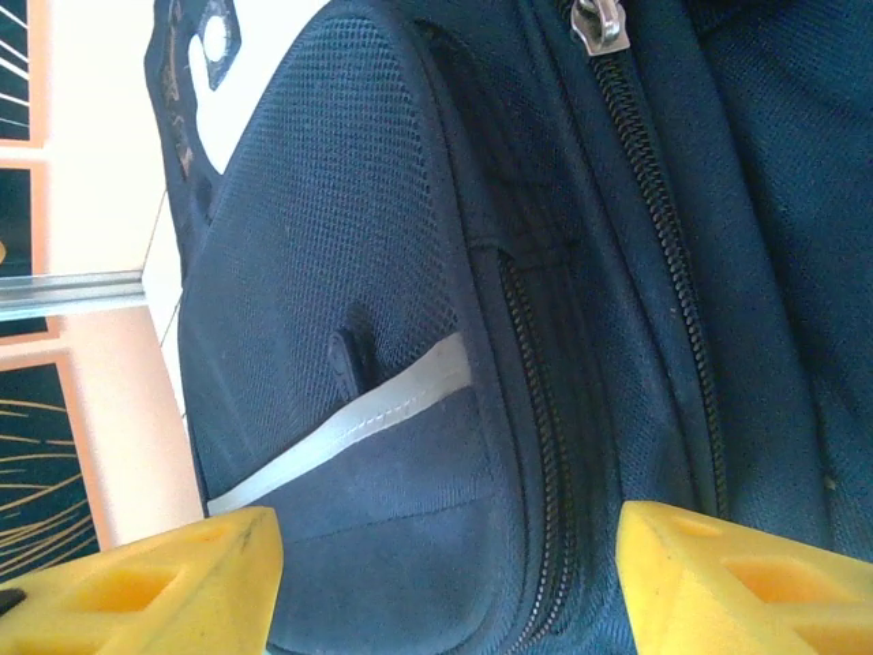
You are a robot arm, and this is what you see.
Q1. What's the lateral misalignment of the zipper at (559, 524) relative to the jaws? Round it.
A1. 0.02m to the right

